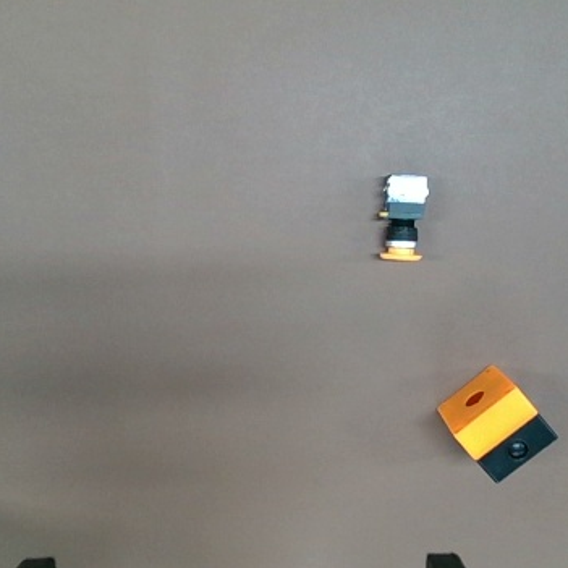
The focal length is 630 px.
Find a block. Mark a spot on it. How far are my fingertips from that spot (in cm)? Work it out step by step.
Where the fingertips would meet: pixel (242, 566), depth ≈ 16.4 cm
Block: pixel (494, 421), depth ≈ 56.1 cm
Ahead = object depth - fingertip depth = 56.1 - 16.4 = 39.7 cm
Right of the fingertips ≈ 20.0 cm
Down from the fingertips ≈ 1.4 cm
Total distance = √(ahead² + right² + down²) = √(39.7² + 20.0² + 1.4²) = 44.5 cm
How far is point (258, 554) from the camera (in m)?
0.687
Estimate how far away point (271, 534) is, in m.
0.681
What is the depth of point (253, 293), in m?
0.615
